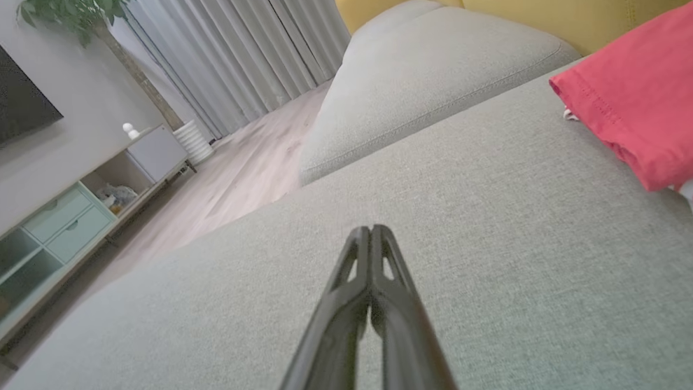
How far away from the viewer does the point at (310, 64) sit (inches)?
139.8 inches
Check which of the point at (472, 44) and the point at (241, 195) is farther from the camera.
the point at (241, 195)
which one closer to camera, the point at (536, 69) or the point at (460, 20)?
the point at (536, 69)
